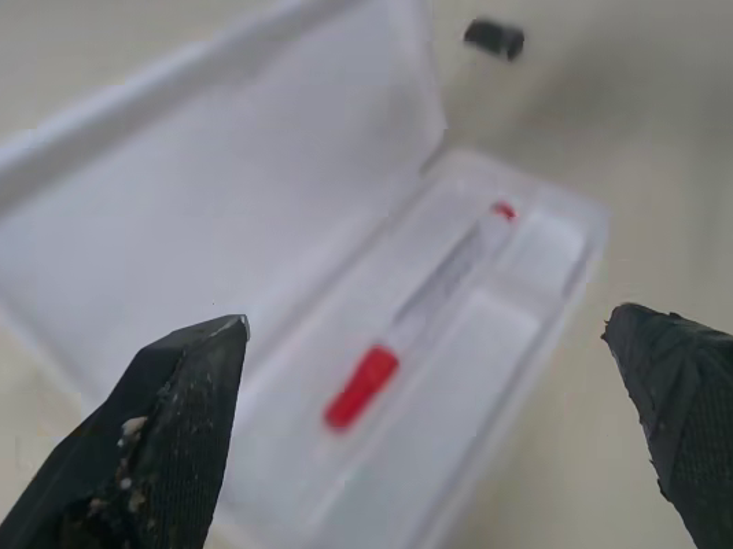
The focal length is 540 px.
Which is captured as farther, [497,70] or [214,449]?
[497,70]

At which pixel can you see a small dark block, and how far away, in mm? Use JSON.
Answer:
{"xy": [493, 39], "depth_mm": 357}

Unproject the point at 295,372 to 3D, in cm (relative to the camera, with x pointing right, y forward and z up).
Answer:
(-2.6, 19.8, -3.6)

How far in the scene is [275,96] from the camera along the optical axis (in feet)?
0.603

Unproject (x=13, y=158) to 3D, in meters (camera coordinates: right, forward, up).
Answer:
(-0.080, 0.125, 0.026)

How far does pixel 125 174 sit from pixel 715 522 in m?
0.150

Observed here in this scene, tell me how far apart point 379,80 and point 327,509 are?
0.167 meters

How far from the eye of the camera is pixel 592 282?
22.9 cm

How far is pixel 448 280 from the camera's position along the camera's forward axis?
226 millimetres

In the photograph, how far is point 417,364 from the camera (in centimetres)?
20.1

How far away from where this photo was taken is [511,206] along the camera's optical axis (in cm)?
25.5

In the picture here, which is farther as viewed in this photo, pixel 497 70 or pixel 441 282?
pixel 497 70

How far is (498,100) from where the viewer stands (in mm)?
318

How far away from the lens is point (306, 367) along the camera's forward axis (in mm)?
200

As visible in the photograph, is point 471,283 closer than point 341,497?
No

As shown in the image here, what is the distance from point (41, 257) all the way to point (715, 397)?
0.144 m

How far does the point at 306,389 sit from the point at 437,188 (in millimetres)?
120

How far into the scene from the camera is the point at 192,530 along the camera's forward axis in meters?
0.074
